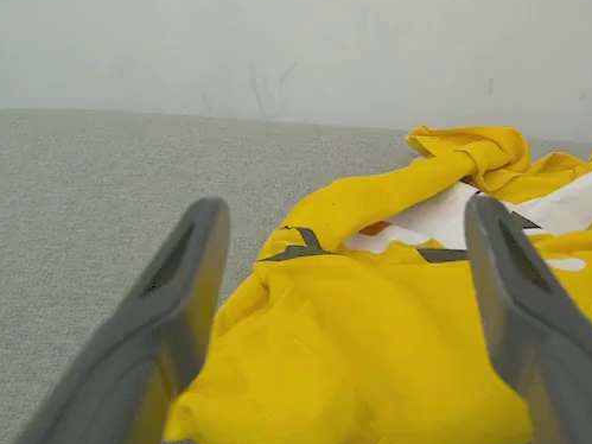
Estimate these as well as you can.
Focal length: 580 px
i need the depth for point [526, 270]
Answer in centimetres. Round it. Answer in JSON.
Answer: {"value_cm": 8}
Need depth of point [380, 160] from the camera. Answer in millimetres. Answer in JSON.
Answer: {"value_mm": 429}
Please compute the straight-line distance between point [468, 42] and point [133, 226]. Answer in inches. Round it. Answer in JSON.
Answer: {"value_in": 16}
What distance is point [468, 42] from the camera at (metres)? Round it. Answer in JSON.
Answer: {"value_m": 0.58}
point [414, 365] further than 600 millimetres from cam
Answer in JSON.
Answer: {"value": false}
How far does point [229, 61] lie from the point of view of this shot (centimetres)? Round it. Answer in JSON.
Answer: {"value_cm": 62}
